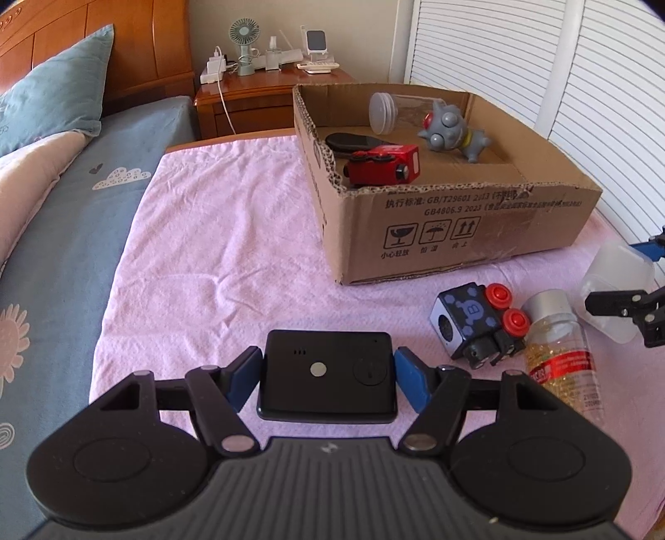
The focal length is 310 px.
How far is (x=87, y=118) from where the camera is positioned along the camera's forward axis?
0.55 meters

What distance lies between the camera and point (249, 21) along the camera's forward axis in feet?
2.31

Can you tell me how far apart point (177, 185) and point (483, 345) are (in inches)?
12.35

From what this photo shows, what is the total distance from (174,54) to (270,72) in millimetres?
328

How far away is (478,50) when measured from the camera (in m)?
0.65

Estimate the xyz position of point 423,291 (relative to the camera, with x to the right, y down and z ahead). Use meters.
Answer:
(0.065, 0.009, 0.208)

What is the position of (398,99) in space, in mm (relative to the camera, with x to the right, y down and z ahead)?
(82, -211, 316)

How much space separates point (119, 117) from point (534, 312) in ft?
3.48

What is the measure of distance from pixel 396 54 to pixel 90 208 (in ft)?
4.05

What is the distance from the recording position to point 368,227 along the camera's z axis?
0.556 feet

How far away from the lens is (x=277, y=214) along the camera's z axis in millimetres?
260

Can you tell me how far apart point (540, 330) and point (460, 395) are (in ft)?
0.39

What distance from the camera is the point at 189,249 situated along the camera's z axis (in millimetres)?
231

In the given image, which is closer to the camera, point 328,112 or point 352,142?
point 352,142

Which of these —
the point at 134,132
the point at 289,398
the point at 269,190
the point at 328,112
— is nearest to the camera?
the point at 289,398

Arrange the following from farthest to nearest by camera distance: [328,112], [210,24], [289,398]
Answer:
[210,24] > [328,112] > [289,398]

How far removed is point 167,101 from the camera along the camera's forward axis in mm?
738

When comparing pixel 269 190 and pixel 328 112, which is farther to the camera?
pixel 328 112

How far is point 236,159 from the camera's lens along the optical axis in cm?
32.0

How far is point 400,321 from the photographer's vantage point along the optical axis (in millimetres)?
194

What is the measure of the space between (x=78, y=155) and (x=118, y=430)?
2.695 feet

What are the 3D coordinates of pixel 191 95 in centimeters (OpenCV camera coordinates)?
(-44.3, -59.0, 80.0)

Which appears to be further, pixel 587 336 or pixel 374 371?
pixel 587 336
